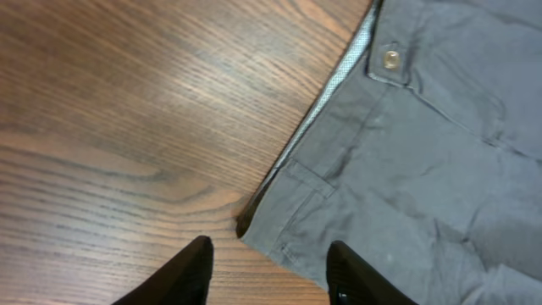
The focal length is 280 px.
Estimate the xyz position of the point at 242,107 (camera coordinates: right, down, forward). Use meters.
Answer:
(-0.022, -0.035, 0.210)

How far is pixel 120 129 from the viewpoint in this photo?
0.185 metres

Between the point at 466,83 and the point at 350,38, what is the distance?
0.497ft

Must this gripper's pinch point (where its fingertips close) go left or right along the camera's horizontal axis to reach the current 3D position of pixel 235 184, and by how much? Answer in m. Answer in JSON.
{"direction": "left", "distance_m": 0.029}

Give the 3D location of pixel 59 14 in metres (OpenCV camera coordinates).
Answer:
(-0.123, -0.080, 0.158)

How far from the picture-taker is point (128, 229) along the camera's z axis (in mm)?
205

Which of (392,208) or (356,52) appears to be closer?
(356,52)

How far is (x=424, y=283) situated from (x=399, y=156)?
7.55 inches

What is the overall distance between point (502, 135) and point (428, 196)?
0.407 ft

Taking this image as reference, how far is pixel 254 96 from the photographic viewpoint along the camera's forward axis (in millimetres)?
210

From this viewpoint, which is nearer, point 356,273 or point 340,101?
point 356,273

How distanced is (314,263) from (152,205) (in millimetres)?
166

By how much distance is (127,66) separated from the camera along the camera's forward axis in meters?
0.176

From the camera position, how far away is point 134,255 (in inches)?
8.34

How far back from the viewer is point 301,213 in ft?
0.838

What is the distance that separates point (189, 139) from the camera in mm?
203

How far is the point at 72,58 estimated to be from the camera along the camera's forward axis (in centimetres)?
16.5

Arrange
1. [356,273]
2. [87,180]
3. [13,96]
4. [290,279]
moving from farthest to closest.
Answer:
[290,279] → [87,180] → [13,96] → [356,273]

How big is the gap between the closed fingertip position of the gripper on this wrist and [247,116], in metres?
0.134

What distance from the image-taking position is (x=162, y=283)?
61mm

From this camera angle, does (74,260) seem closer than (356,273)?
No

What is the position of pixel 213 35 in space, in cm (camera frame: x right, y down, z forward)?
(-4.0, -8.2, 18.9)

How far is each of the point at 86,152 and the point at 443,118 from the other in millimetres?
322

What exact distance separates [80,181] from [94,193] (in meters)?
0.012

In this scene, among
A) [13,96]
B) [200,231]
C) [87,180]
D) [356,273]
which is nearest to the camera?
[356,273]

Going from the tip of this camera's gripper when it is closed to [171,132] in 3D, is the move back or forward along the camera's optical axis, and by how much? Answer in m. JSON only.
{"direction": "forward", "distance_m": 0.102}

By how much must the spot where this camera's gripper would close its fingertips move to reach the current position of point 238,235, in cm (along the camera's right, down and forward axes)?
(-2.8, 3.7, 14.3)
